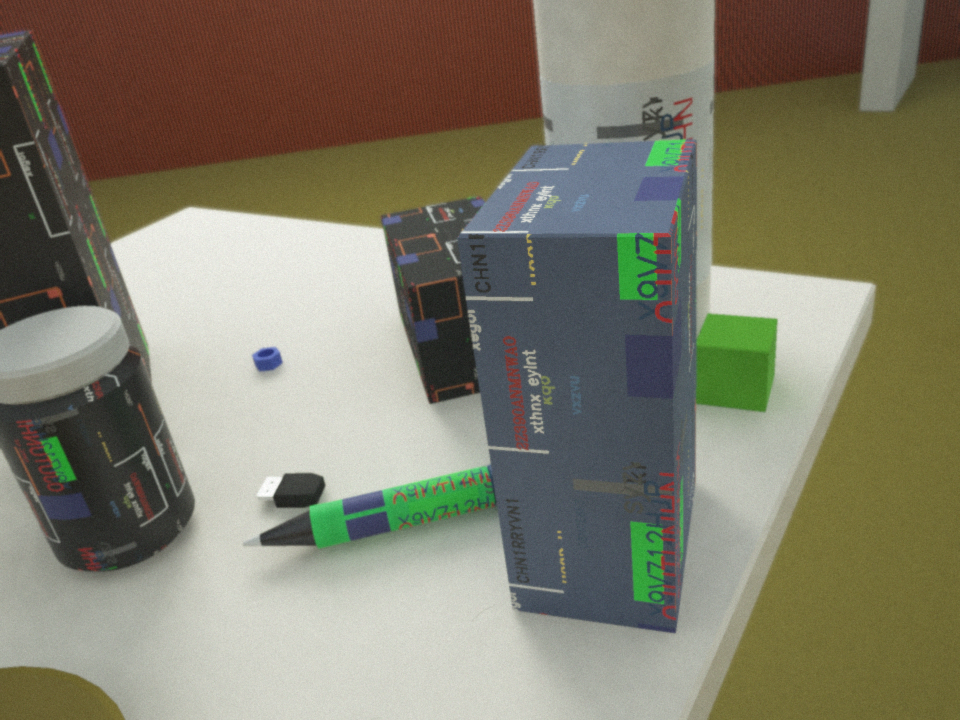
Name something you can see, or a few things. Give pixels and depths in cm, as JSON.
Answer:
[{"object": "plug", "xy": [293, 490], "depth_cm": 39.3}, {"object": "box", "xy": [590, 374], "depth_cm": 25.6}]

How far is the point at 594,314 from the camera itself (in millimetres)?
245

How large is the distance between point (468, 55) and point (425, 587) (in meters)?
3.349

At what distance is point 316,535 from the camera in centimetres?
35.7

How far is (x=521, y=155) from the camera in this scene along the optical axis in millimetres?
3101

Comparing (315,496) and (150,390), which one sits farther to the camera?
(315,496)

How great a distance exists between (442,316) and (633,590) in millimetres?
189

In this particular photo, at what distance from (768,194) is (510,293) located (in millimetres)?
2392

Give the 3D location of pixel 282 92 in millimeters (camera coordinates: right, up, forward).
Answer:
(-819, 1109, 3440)

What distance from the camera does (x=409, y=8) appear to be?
3307 millimetres

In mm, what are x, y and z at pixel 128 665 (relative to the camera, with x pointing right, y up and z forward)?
(-137, -119, 323)

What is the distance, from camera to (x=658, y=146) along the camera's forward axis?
295 millimetres

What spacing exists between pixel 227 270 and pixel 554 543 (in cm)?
46.4

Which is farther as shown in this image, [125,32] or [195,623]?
[125,32]

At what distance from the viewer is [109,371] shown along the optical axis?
1.114 feet

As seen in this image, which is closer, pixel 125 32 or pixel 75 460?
pixel 75 460

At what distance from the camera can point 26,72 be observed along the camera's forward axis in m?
0.399

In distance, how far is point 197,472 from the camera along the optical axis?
16.95 inches
